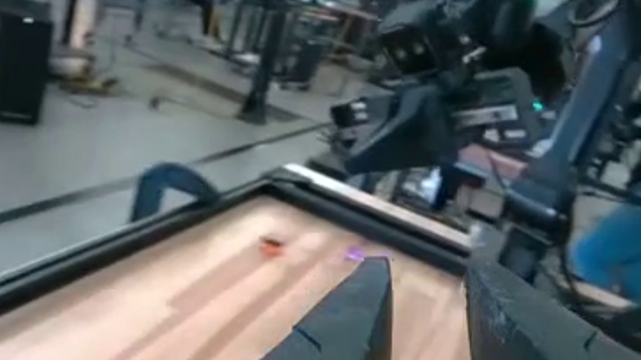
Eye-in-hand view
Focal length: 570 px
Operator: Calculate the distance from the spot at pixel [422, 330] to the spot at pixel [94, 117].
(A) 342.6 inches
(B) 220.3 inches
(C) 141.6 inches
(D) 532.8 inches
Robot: (C) 141.6 inches
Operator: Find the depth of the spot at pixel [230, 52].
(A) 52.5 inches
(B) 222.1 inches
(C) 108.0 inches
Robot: (B) 222.1 inches
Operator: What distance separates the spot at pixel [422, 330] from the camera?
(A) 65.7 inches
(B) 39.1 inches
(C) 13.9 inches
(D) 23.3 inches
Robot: (D) 23.3 inches
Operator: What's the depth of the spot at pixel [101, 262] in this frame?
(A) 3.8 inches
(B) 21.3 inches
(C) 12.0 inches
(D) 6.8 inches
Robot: (B) 21.3 inches
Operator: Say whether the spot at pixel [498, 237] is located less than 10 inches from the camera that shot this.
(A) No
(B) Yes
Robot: (A) No
